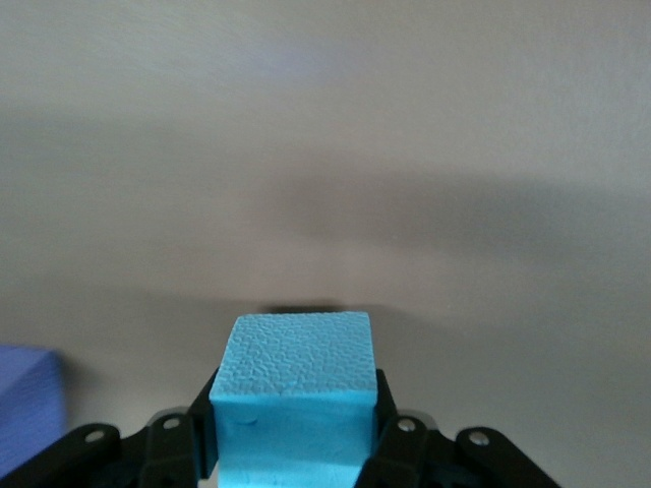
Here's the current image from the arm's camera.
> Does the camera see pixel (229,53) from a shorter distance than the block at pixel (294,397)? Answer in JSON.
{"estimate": false}
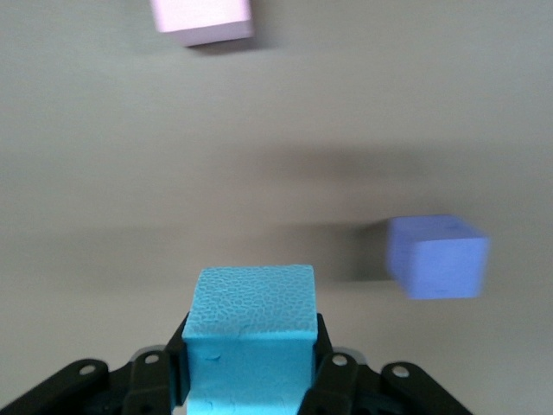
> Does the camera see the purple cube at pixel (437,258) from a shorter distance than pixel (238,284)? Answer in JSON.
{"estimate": false}
